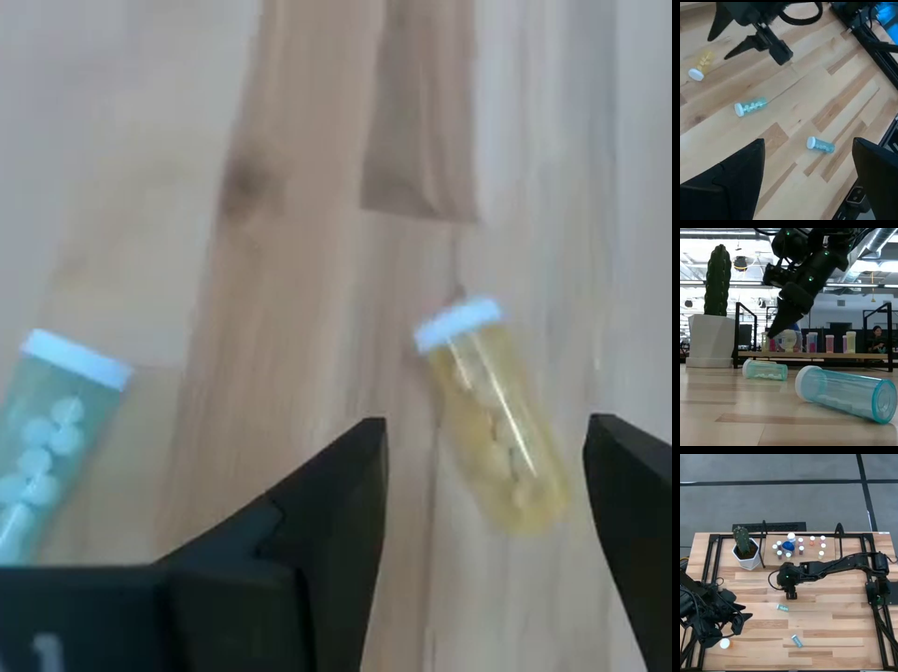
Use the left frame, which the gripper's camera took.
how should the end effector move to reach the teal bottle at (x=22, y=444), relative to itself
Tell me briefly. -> Move the gripper 0.115m left, 0.025m down and 0.039m forward.
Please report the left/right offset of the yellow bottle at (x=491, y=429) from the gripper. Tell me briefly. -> Just about 0.009m right.
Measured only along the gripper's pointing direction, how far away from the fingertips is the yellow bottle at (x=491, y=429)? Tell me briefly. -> About 0.068m, forward only.
